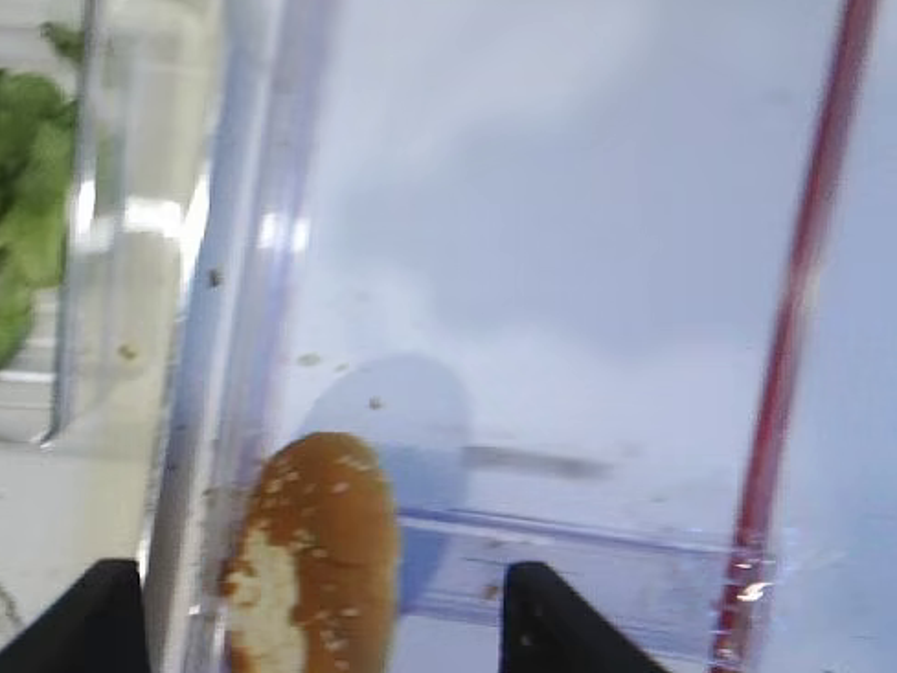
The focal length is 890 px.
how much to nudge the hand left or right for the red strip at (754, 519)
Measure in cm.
For the red strip at (754, 519): 14.0 centimetres to the right.
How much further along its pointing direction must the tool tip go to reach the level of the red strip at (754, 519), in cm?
15.6 centimetres more.
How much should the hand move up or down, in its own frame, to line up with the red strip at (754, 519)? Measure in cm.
The up/down offset of the red strip at (754, 519) from the tool axis, in gripper coordinates, is 7.5 centimetres down.
